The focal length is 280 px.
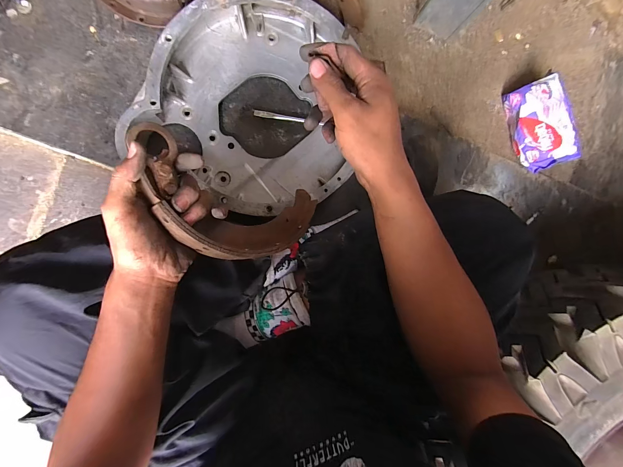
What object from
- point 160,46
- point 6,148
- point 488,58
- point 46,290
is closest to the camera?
point 46,290

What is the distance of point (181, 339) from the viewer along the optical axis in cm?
33.9

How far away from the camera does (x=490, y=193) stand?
1.843ft

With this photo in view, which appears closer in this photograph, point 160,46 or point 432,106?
point 160,46

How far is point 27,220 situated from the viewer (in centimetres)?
48.1

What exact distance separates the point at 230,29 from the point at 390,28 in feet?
0.964

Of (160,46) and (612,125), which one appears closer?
(160,46)

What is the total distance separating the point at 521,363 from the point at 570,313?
0.105 meters

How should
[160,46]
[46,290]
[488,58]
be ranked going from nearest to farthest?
[46,290], [160,46], [488,58]

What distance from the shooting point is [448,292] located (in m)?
0.282

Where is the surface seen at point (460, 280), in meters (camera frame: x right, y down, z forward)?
(0.157, 0.050, 0.290)

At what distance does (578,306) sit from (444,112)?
1.310ft

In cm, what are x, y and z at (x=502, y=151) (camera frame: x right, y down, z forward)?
(38.8, -16.6, 56.0)

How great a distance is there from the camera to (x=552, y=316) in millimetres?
422

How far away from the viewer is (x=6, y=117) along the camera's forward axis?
1.507 ft

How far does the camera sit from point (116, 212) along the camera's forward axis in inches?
9.46

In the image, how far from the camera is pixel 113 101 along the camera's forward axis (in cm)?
47.6

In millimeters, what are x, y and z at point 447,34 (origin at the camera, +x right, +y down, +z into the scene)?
(252, -368, 511)

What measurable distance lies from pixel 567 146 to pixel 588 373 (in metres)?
0.391

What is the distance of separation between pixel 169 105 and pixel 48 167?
23.3 centimetres

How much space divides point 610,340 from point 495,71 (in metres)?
0.497

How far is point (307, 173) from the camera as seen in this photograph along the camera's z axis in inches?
19.86

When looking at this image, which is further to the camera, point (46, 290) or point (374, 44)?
point (374, 44)
